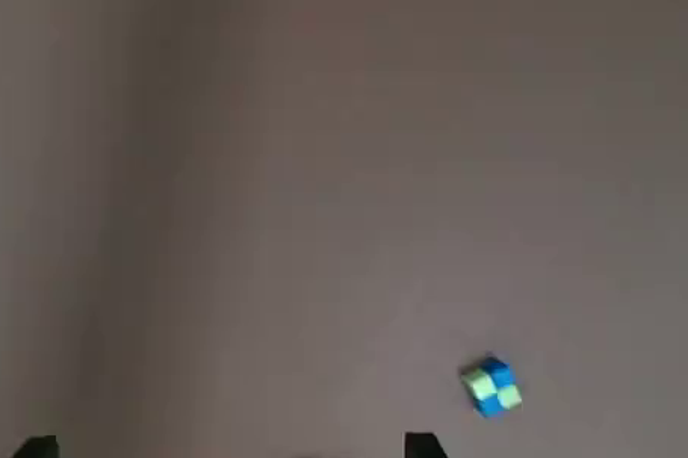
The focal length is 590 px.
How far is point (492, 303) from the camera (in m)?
0.583
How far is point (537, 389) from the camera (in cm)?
59.9
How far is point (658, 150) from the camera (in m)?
0.581
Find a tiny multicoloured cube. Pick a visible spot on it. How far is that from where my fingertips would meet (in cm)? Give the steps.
Where the fingertips would meet: at (237, 437), depth ≈ 15.6 cm
Tiny multicoloured cube: at (490, 381), depth ≈ 57.3 cm
Ahead = object depth − fingertip depth = 57.3 − 15.6 = 41.7 cm
Right of the fingertips ≈ 22.6 cm
Down from the fingertips ≈ 9.2 cm
Total distance = √(ahead² + right² + down²) = √(41.7² + 22.6² + 9.2²) = 48.3 cm
